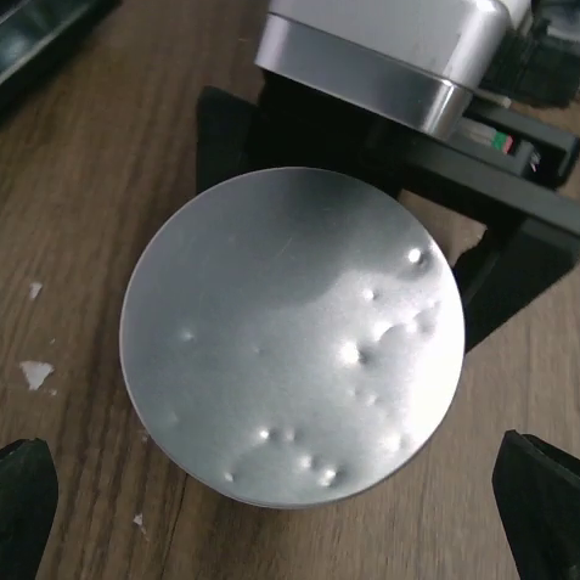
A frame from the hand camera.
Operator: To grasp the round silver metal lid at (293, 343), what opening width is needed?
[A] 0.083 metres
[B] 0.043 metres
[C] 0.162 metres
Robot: A
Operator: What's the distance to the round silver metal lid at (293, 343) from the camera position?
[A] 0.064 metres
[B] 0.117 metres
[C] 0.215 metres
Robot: B
